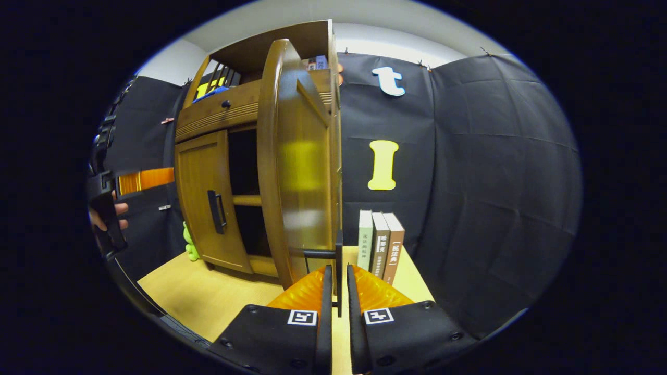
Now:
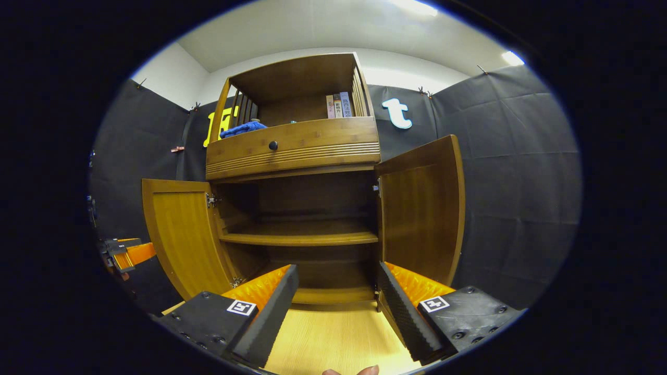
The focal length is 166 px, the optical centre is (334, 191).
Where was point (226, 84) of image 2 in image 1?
[207, 59]
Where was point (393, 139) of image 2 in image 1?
[381, 105]
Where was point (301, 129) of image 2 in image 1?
[254, 86]
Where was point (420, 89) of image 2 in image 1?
[419, 62]
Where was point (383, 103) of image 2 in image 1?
[374, 70]
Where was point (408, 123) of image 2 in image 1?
[401, 91]
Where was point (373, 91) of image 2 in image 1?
[365, 59]
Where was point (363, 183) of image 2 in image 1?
hidden
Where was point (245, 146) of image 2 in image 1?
[206, 108]
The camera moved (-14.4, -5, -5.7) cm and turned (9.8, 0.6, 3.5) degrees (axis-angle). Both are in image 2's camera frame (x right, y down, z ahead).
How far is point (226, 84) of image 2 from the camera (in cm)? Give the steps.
In image 1: (207, 59)
Lens distortion: too large to triangulate
Depth by eye ≈ 45.3 cm
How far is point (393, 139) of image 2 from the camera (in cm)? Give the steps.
In image 1: (381, 105)
Lens distortion: too large to triangulate
Depth by eye ≈ 99.6 cm
